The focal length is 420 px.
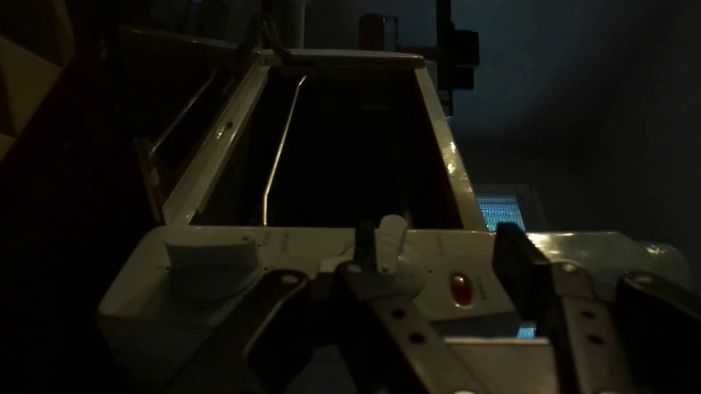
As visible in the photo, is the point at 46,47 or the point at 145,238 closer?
the point at 46,47

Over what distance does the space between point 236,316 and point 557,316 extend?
7.6 cm

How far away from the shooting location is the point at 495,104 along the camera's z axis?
2.562 meters

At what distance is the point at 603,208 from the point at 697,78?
3.080ft

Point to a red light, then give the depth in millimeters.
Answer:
(461, 291), 180 millimeters

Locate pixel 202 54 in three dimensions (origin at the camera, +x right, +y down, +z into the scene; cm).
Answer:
(-11.9, -11.5, 33.9)

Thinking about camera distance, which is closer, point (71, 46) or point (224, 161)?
point (71, 46)

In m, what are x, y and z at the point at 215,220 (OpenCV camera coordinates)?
(-0.088, 0.015, 0.272)

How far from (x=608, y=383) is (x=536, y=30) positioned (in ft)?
8.081

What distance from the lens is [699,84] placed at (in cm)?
193.8

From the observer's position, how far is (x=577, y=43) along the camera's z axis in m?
2.222

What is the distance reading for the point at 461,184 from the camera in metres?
0.264

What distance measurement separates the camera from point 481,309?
17.3 cm

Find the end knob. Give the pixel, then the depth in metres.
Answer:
(210, 253), 0.178 metres

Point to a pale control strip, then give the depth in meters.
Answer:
[301,245], 0.202 meters

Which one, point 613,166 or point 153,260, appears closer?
point 153,260

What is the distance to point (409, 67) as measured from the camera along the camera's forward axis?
0.447 metres

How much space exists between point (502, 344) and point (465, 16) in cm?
229.7

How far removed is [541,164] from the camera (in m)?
2.816

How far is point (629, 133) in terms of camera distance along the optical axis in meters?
2.390
